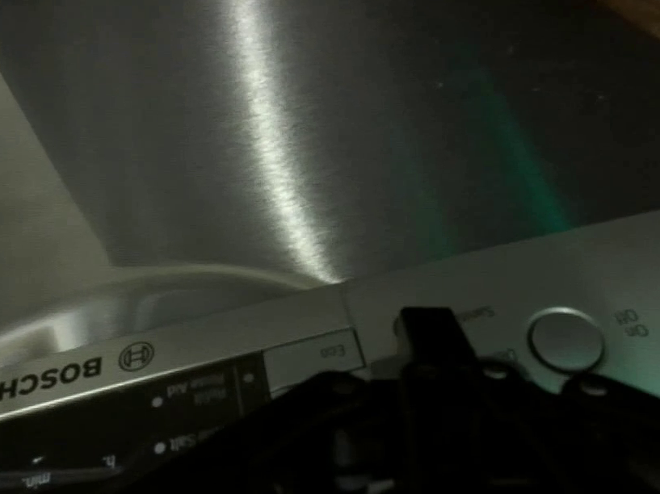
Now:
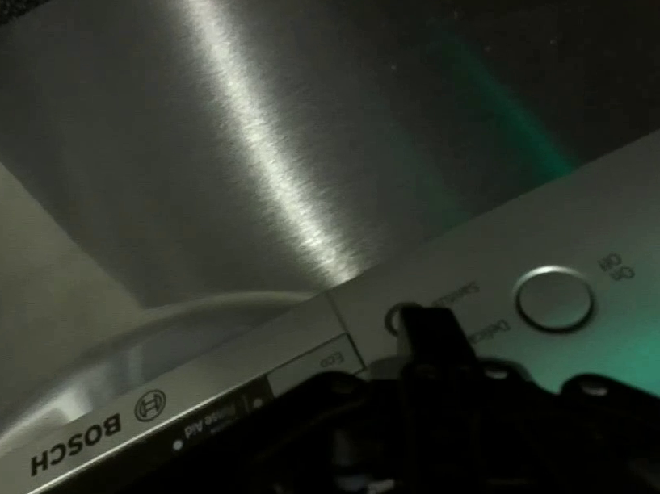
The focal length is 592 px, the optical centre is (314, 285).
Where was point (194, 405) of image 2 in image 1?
[182, 366]
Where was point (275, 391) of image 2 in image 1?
[270, 374]
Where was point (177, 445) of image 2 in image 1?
[156, 402]
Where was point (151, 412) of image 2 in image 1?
[136, 363]
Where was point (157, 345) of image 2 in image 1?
[149, 300]
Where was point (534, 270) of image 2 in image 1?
[550, 308]
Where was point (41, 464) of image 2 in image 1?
[9, 391]
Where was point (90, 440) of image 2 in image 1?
[65, 377]
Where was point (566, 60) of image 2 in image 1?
[608, 118]
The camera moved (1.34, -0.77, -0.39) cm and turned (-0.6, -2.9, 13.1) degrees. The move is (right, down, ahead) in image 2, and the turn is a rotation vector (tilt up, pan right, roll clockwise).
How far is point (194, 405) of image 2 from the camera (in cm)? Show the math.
Same point in image 1: (182, 366)
Lens distortion: small
With the camera's turn undone = (182, 366) rotated by (0.6, 2.9, -13.1) degrees = (234, 383)
Disparity in x = 234 − 194 = 40 px
Pixels from centre = 234 − 314 = -80 px
Depth = (focal length × move right − pixels from centre × move ahead) ÷ disparity = (592 × 1.34 − (-80) × (-0.39)) ÷ 40 = (793.28 − 31.2) ÷ 40 = 762.08 ÷ 40 = 19.1 cm
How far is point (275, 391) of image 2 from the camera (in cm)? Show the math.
Same point in image 1: (270, 374)
Lens distortion: small
With the camera's turn undone = (270, 374) rotated by (0.6, 2.9, -13.1) degrees = (320, 372)
Disparity in x = 320 − 275 = 45 px
Pixels from centre = 320 − 314 = 6 px
Depth = (focal length × move right − pixels from centre × move ahead) ÷ disparity = (592 × 1.34 − 6 × (-0.39)) ÷ 45 = (793.28 − (-2.34)) ÷ 45 = 795.62 ÷ 45 = 17.7 cm
